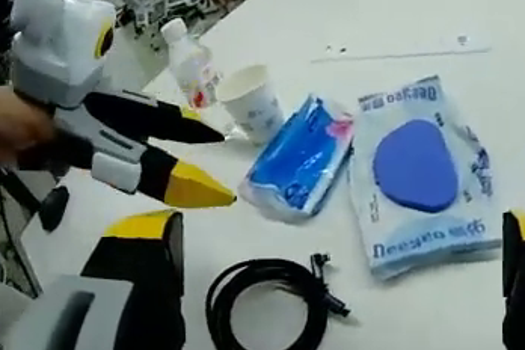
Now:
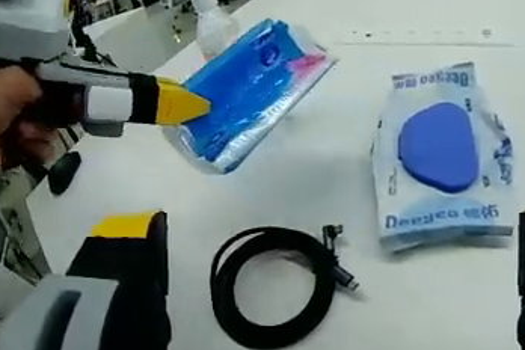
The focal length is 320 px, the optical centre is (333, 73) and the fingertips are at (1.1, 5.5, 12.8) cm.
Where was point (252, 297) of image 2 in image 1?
[248, 328]
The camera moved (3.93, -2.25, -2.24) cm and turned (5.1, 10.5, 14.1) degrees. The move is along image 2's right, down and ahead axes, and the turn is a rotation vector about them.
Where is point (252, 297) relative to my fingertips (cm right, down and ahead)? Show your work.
Same point in image 1: (248, 328)
Lens distortion: too large to triangulate
Depth ≈ 22.9 cm
Right of the camera ≈ -7.3 cm
Down from the camera ≈ 20.2 cm
From the fingertips = (right, down, depth) − fingertips = (-7.3, 20.2, 22.9) − (1.1, 5.5, 12.8) = (-8.4, 14.7, 10.1) cm
Between the fingers? no
